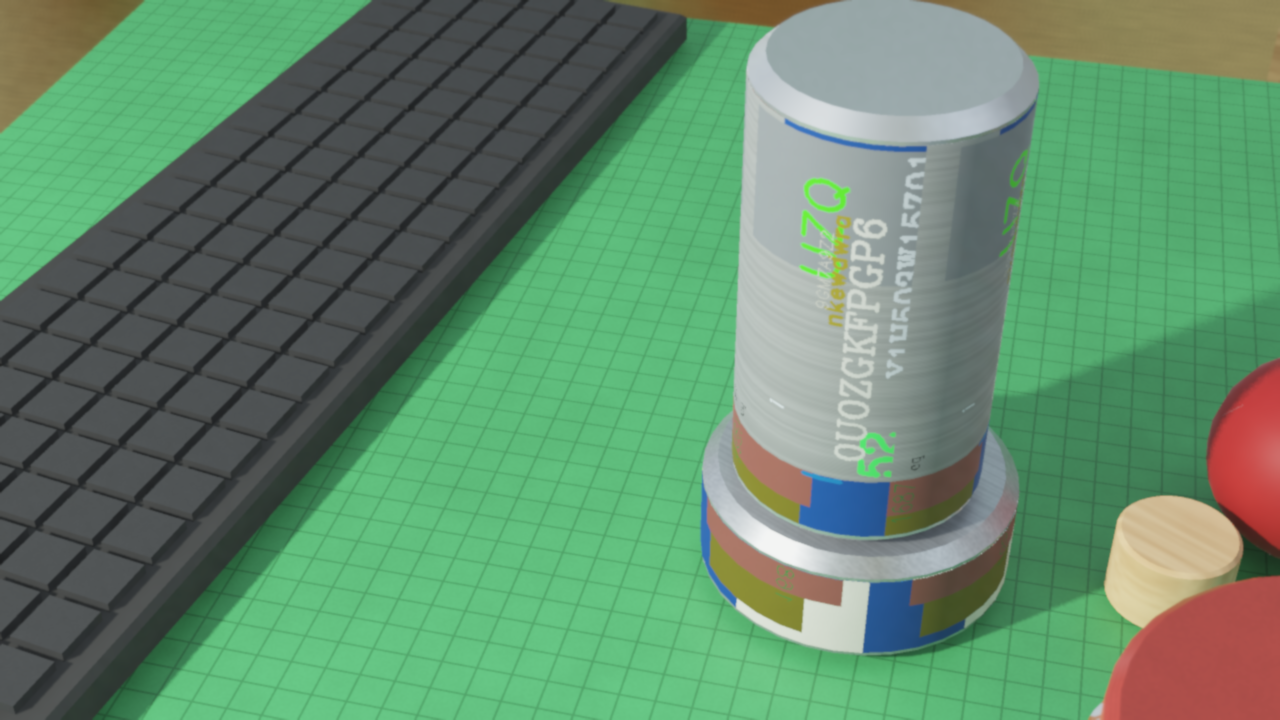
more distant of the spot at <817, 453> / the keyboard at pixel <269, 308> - The keyboard at pixel <269, 308>
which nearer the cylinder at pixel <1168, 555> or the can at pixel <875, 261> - The can
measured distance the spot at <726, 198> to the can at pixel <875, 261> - 259 mm
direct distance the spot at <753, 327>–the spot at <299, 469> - 160 mm
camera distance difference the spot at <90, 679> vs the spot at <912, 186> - 59 mm
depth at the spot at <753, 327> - 432 mm
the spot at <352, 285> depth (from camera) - 578 mm
